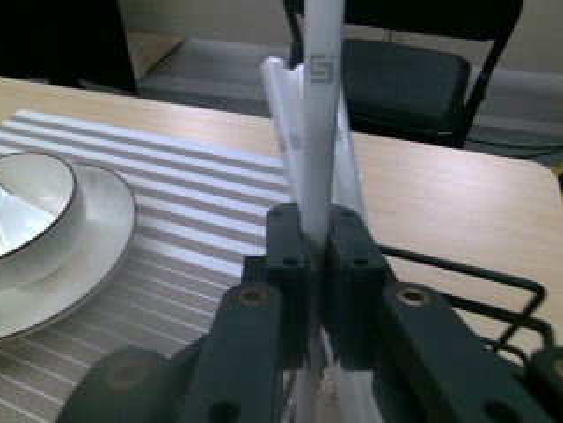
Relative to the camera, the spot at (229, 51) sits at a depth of 2.07 m.
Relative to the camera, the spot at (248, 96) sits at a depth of 1.76 m.
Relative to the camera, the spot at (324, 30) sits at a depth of 0.07 m.
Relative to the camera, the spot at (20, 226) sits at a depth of 0.29 m.
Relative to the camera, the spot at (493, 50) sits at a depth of 0.72 m.
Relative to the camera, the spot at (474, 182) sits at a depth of 0.37 m.
